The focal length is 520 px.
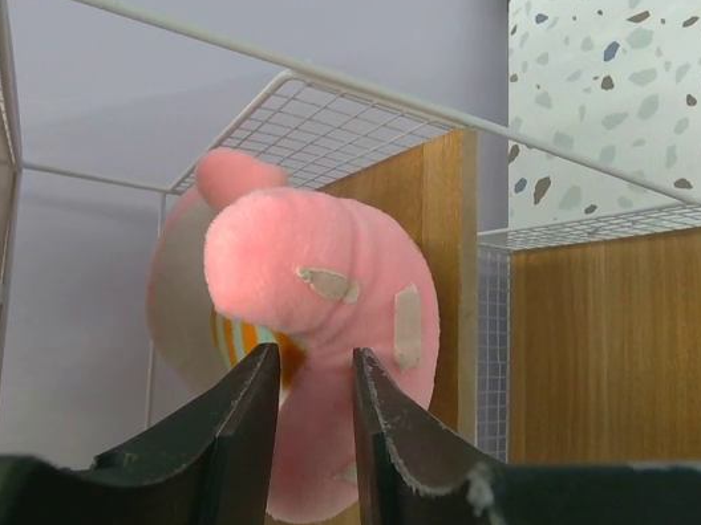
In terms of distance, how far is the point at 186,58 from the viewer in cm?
39.1

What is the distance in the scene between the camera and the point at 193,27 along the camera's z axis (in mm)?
146

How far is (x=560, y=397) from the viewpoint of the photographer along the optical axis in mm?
417

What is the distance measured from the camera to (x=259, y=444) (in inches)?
4.18

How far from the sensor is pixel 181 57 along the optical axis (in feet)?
1.28

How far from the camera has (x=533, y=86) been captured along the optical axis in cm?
49.2

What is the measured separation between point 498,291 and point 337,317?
0.37 m

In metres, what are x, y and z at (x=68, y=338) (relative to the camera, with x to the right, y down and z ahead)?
(-0.186, 0.050, 0.336)

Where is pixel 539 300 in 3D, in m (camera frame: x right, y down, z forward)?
(0.162, 0.033, 0.446)

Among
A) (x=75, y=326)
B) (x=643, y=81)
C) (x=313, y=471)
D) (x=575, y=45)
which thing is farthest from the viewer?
(x=575, y=45)

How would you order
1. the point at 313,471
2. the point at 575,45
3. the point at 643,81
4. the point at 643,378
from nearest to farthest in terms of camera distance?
the point at 313,471, the point at 643,378, the point at 643,81, the point at 575,45

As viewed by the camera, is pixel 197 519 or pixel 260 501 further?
pixel 260 501

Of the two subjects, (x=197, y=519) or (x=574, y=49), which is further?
(x=574, y=49)

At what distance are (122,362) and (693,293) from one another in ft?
1.26

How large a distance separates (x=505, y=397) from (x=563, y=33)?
333 millimetres

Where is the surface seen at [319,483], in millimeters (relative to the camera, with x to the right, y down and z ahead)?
(-9, 63, 147)

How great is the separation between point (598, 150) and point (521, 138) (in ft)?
0.83

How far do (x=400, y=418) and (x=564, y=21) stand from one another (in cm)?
48.8

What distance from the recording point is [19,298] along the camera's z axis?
1.063ft

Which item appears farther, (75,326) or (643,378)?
(643,378)

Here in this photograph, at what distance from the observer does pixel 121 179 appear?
1.157ft

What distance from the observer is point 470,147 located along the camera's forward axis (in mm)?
196

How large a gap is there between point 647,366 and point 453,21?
37.5 cm
